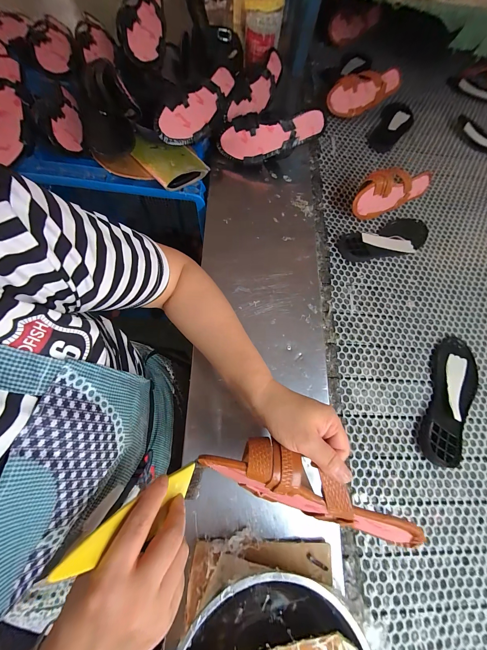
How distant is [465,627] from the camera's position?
362 millimetres

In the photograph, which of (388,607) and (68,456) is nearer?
(68,456)

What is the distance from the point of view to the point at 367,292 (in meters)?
0.533

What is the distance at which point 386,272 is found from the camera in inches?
22.01

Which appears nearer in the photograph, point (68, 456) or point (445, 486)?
point (68, 456)

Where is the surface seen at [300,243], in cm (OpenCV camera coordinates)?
(12.1, -17.2, 52.2)

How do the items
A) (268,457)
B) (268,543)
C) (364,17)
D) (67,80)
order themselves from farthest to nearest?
(364,17), (67,80), (268,543), (268,457)

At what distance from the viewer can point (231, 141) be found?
1.823ft

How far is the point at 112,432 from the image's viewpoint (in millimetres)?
224

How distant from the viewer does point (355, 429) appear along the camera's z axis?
1.414ft

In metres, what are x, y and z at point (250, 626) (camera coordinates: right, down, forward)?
(0.009, 0.367, 0.300)

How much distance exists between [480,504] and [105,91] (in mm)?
1033

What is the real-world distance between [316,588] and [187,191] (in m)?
0.666

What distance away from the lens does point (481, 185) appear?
0.718m

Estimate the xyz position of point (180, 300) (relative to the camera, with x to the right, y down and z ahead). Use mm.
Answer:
(-82, -33, 324)

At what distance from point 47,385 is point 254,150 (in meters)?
0.609

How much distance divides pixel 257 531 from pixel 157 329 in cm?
96.2

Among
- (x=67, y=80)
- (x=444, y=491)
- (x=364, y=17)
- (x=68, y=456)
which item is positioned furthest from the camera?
(x=364, y=17)

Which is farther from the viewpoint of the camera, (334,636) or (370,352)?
(370,352)

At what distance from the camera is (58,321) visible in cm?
18.4

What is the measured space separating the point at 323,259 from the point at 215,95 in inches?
16.42

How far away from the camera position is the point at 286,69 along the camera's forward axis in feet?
2.441

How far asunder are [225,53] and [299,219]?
0.477 metres
